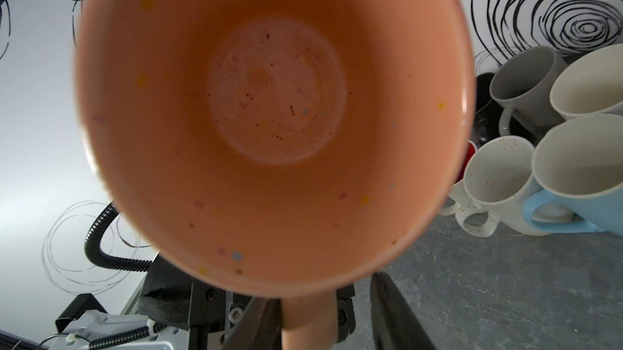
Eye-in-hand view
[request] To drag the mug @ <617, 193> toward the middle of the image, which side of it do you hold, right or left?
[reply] left
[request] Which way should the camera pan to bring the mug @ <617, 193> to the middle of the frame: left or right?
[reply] right
